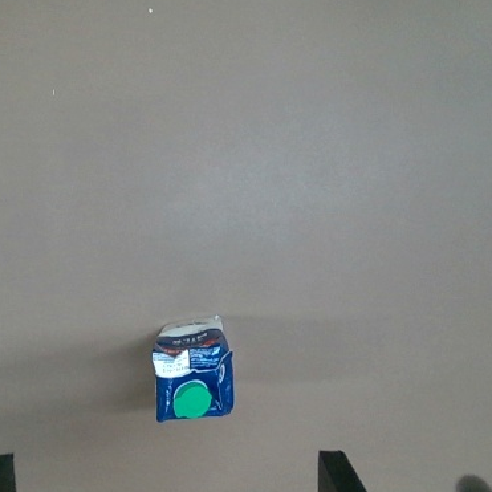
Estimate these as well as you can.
Where does the milk at pixel <195, 386> sit laterally compared with the fingertips?
Answer:
Close to 0.9 cm to the right.
20 cm forward along the gripper axis — would that still leave it short of the milk at pixel <195, 386>?
Answer:
yes
